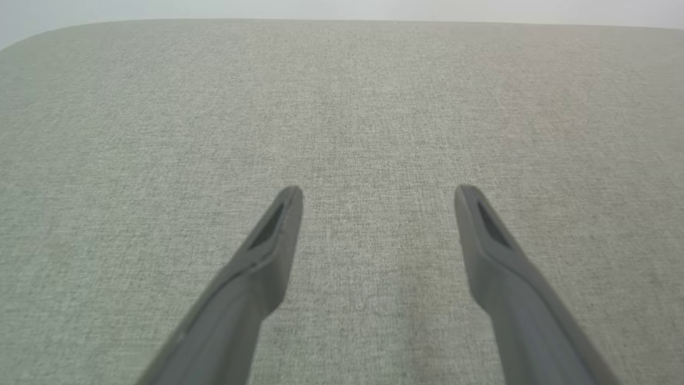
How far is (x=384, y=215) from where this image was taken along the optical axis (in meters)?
0.184

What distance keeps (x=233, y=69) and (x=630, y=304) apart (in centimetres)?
28.9

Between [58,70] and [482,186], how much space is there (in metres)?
0.336

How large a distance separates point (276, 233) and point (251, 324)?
0.069 feet

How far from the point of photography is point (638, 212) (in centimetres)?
17.9

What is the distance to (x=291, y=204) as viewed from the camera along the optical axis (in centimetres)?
10.2

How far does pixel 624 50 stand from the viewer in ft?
1.040

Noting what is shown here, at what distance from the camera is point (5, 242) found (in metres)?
0.185

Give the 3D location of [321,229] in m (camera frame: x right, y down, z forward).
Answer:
(-0.009, 0.018, 0.180)

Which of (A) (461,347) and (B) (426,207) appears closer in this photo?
(A) (461,347)

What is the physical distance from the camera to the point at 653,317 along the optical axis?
0.475 feet

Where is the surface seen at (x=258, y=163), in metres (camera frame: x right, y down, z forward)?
(-0.045, -0.016, 0.213)

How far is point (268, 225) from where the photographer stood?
3.79 inches

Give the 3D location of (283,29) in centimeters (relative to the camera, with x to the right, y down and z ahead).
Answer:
(-5.5, -15.3, 35.8)

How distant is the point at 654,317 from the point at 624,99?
0.570 feet

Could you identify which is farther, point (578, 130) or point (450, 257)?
point (578, 130)

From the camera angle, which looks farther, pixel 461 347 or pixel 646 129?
pixel 646 129

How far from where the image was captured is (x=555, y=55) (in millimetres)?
306

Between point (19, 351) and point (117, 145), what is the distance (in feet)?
0.393

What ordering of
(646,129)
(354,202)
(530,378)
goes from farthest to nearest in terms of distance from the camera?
(646,129)
(354,202)
(530,378)

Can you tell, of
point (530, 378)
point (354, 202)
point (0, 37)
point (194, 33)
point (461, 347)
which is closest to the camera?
point (530, 378)

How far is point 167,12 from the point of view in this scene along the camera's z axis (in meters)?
0.576

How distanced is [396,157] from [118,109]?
0.187 meters
